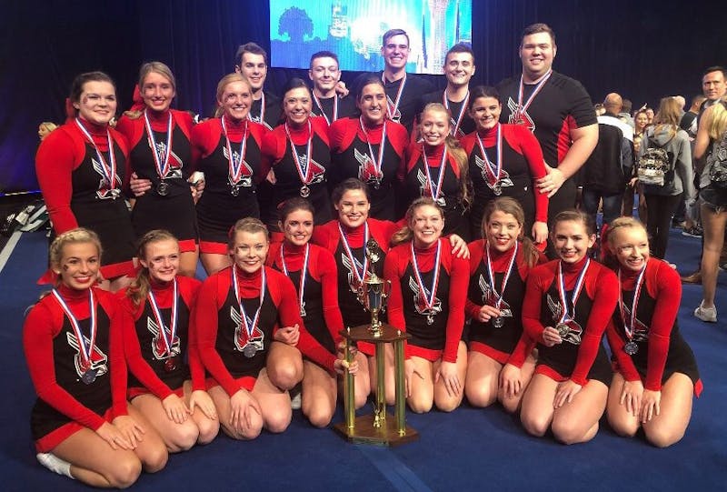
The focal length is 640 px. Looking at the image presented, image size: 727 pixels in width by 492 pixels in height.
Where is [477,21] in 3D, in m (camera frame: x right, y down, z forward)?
(2.14, -4.22, 11.96)

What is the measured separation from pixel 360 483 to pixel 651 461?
46.6 inches

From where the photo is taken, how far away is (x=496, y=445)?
8.98 feet

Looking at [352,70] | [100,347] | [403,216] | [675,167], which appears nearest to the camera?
[100,347]

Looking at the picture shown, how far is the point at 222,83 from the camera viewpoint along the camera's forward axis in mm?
3279

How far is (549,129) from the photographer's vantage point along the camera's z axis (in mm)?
3471

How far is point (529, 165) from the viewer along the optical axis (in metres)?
3.36

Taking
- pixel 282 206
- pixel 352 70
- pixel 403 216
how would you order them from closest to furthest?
pixel 282 206 → pixel 403 216 → pixel 352 70

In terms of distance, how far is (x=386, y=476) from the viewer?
96.8 inches

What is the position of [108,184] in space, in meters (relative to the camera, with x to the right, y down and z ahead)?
(-1.18, -0.29, 2.95)

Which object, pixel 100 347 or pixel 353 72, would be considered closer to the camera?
pixel 100 347

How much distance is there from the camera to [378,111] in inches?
138

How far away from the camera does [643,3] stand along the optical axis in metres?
12.7

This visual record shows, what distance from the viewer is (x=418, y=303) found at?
3.21 m

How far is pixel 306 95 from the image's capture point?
3.44 meters

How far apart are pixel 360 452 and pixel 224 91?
1896 mm

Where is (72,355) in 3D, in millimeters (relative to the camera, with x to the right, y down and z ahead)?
(-1138, 426, 2488)

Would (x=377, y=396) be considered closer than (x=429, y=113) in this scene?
Yes

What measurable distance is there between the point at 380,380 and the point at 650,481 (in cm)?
112

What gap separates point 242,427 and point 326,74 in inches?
87.4

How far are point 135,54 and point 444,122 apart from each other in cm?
701

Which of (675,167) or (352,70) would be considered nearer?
(675,167)

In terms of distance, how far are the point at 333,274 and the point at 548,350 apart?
3.58 feet
